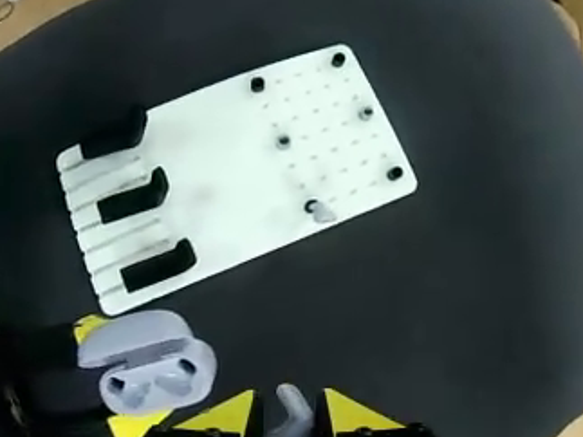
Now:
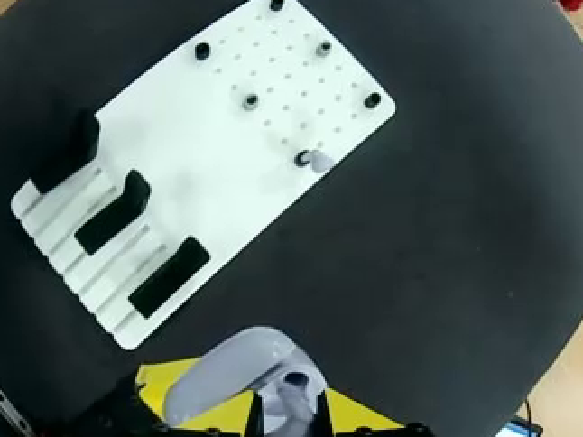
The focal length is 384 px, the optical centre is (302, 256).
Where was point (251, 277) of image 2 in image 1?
[231, 294]
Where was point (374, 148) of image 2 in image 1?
[383, 219]
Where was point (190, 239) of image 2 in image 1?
[185, 241]
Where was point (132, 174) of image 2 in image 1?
[158, 170]
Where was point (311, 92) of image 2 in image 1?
[341, 150]
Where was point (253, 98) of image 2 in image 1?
[286, 140]
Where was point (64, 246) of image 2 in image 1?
[86, 209]
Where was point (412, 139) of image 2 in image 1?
[425, 222]
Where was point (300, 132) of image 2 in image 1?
[318, 183]
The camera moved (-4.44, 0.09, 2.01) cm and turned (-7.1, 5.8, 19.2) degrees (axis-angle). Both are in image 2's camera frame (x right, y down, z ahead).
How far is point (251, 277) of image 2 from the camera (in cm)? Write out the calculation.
In image 1: (231, 294)
Lens distortion: small
Without the rotation = (231, 294) rotated by (7.1, -5.8, -19.2) degrees = (200, 275)
Parallax in x = 200 - 251 = -51 px
Pixels from centre = 200 - 302 = -102 px
Depth = (focal length × move right - pixels from centre × move ahead) / parallax = (384 × (-4.44) - (-102) × 2.01) / (-51) = (-1704.96 - (-205.02)) / (-51) = -1499.94 / (-51) = 29.4 cm
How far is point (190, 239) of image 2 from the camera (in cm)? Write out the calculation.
In image 1: (185, 241)
Lens distortion: small
Without the rotation = (185, 241) rotated by (7.1, -5.8, -19.2) degrees = (134, 240)
Parallax in x = 134 - 190 = -56 px
Pixels from centre = 134 - 302 = -168 px
Depth = (focal length × move right - pixels from centre × move ahead) / parallax = (384 × (-4.44) - (-168) × 2.01) / (-56) = (-1704.96 - (-337.68)) / (-56) = -1367.28 / (-56) = 24.4 cm
